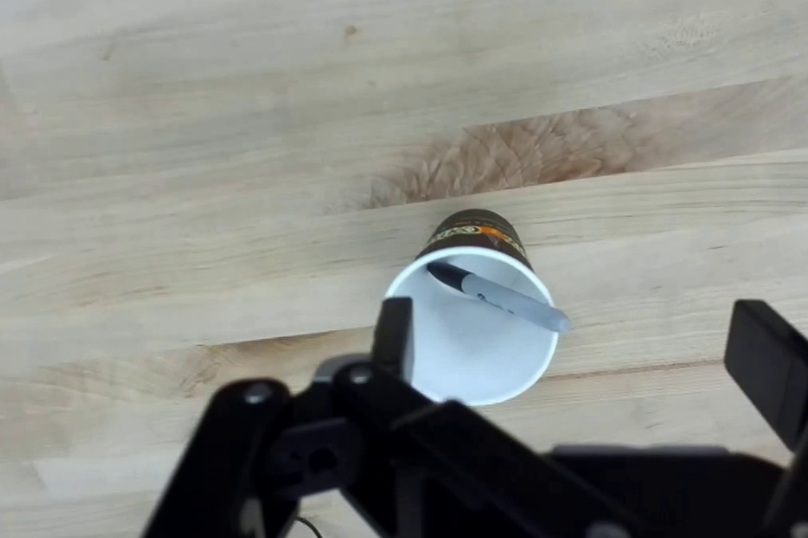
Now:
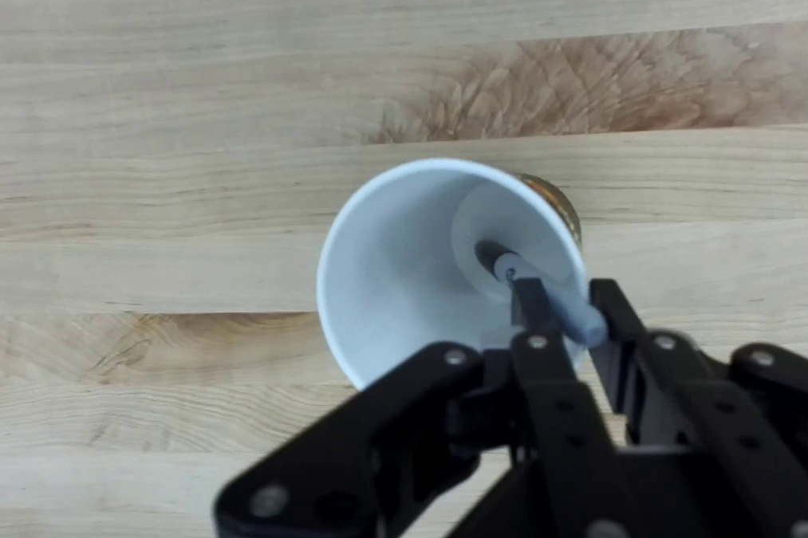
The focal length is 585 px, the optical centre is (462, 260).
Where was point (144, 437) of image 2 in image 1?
hidden
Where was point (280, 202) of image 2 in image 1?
[303, 256]
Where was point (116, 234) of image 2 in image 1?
[182, 292]
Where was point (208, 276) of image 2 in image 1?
[257, 313]
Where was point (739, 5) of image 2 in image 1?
[619, 89]
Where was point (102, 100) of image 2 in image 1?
[158, 198]
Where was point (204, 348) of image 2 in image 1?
[261, 364]
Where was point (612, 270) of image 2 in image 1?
[552, 278]
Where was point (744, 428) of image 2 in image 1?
on the gripper
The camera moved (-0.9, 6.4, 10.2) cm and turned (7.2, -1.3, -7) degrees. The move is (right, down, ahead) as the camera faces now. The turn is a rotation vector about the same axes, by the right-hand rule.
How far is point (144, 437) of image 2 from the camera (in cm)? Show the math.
In image 1: hidden, so can't triangulate
Depth ≈ 34.1 cm
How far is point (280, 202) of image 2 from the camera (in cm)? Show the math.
In image 1: (303, 256)
Lens distortion: small
Corrected for the turn = (303, 256) rotated by (-7.2, 1.3, 7) degrees = (314, 311)
Parallax in y = 311 − 202 = 109 px
Pixels from centre = 311 − 260 = 51 px
Depth = (focal length × move down − pixels from centre × move ahead) ÷ parallax = (585 × 6.4 − 51 × 10.2) ÷ 109 = (3744 − 520.2) ÷ 109 = 3223.8 ÷ 109 = 29.6 cm
